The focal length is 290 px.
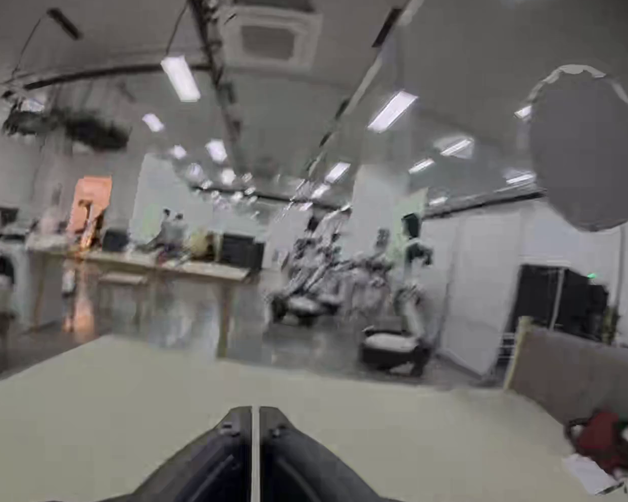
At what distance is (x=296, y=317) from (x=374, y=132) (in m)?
4.702

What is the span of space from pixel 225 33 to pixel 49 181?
6238 mm

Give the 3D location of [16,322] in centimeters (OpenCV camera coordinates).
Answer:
(-179.0, 38.6, 104.7)

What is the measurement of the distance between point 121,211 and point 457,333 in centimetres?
720.2

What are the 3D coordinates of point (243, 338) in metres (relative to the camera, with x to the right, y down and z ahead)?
(-0.751, 0.958, 2.956)

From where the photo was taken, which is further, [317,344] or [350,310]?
[350,310]

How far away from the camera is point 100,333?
2.010 metres

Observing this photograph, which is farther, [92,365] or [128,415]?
[92,365]

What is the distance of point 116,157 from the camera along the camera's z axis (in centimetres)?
587.0

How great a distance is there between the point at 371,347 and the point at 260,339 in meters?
1.226

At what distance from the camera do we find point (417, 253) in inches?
102.44

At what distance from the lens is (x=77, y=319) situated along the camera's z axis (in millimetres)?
2142

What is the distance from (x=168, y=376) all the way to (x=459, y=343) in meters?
3.245

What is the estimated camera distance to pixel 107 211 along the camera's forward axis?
5.802 m

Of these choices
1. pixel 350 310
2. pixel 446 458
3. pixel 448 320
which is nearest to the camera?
pixel 446 458

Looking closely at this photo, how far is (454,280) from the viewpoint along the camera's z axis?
339.3 cm

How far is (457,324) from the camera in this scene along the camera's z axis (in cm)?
316.9

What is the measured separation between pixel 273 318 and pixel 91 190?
5.910 m

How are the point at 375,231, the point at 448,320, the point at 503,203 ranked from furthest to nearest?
the point at 503,203
the point at 375,231
the point at 448,320

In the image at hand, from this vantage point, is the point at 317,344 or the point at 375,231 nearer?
the point at 317,344

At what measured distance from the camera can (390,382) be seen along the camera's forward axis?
2.345 metres

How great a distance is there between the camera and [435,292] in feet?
12.149

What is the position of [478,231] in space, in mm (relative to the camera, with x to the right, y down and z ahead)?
(1977, -270, 3135)
